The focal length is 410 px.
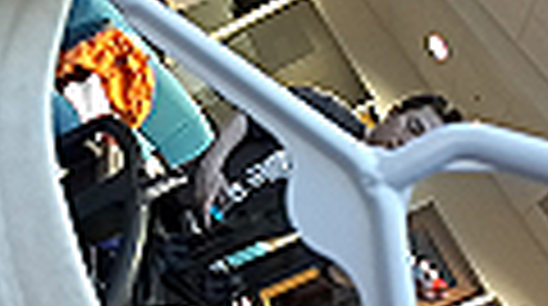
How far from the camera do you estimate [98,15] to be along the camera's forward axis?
166.5cm

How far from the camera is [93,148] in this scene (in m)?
0.918

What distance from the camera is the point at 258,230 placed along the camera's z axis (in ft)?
3.481

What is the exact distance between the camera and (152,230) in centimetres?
106.0

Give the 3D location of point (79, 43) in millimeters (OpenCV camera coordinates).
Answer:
(-743, -419, 1574)

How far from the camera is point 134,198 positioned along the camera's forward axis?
2.224 ft

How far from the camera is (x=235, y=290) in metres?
1.216

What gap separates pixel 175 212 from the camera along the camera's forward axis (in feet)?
4.044

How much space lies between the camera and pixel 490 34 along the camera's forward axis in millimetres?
2855

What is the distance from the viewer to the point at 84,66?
1.486m
